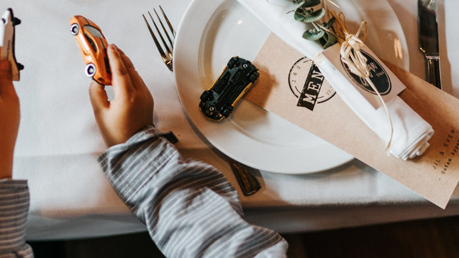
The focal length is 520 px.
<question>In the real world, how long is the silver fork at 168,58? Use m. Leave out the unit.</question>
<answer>0.194</answer>
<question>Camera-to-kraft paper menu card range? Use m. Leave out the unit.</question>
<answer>0.470</answer>
